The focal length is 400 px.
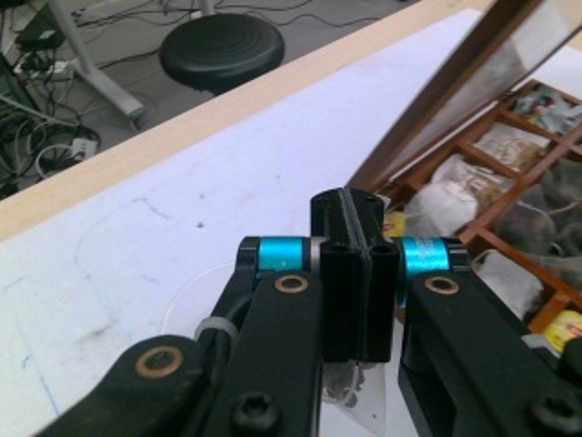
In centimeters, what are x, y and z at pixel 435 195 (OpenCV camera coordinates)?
(10.2, -1.6, 27.4)

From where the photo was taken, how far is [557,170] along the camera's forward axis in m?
0.288

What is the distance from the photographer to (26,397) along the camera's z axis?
0.258m

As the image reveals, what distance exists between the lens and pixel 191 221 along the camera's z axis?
0.343m

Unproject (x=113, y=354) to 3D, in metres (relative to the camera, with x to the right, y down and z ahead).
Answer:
(-0.120, 0.092, 0.273)

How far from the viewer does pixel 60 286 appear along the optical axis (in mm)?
308

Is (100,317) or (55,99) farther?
(55,99)

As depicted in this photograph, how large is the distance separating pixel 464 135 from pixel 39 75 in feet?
6.296

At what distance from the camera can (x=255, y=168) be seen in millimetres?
379

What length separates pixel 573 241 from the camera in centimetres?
25.6

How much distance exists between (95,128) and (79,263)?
1387 millimetres

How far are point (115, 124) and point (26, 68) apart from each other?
22.91 inches

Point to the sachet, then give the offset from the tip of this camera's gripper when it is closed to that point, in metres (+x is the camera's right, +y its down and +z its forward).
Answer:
[351, 390], offset (0.000, 0.033, -0.020)

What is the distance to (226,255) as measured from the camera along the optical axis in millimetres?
319

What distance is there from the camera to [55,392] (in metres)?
0.259

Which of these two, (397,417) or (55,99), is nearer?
(397,417)

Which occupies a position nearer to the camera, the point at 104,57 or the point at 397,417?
the point at 397,417

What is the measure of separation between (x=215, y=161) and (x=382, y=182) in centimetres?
17.7
